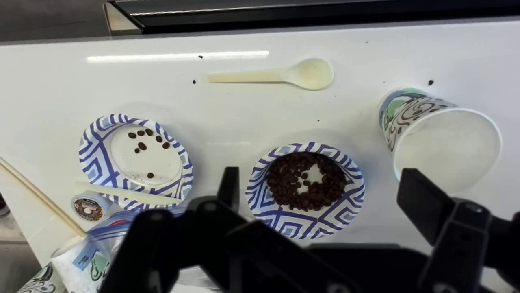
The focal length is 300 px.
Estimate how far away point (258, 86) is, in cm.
36.0
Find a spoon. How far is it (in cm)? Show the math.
Location: (309, 74)
Edges: (211, 74), (333, 74)
Span in pixels = 333 − 211 = 122 px
True span ≈ 14.5 cm
Depth = focal length × true span / span in pixels = 300 × 14.5 / 122 = 35.7 cm
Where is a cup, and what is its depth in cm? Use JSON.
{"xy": [443, 138], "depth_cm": 36.2}
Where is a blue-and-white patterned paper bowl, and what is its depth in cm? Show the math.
Location: (102, 170)
Edges: (79, 143), (191, 164)
Span in pixels = √((191 − 79)² + (164 − 143)²) = 114 px
True span ≈ 14.5 cm
Depth = focal length × true span / span in pixels = 300 × 14.5 / 114 = 38.2 cm
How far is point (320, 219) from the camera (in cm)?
41.9
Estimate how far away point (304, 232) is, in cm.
41.3
